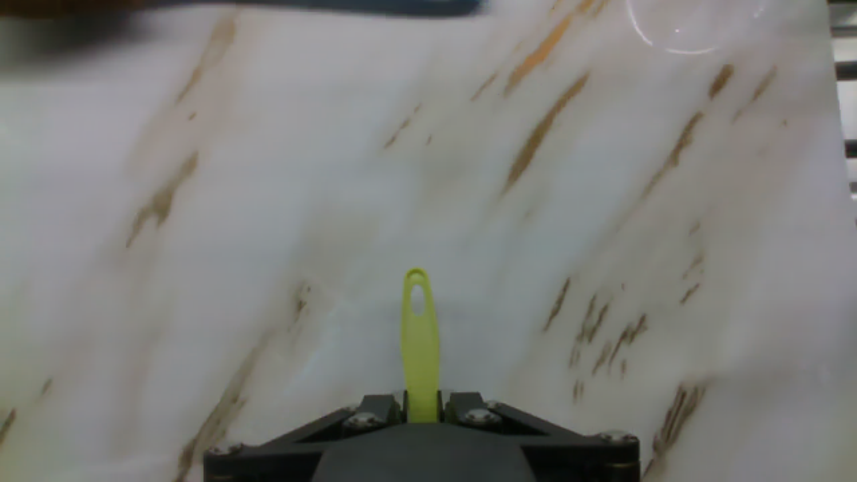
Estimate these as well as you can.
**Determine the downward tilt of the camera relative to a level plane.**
approximately 85°

